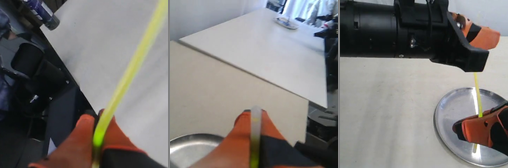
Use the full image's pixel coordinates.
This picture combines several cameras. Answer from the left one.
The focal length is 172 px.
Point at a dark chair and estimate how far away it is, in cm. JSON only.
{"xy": [32, 73], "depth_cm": 45.4}
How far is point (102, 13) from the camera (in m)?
0.662
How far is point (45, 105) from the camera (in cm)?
54.5
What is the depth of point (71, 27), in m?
0.733
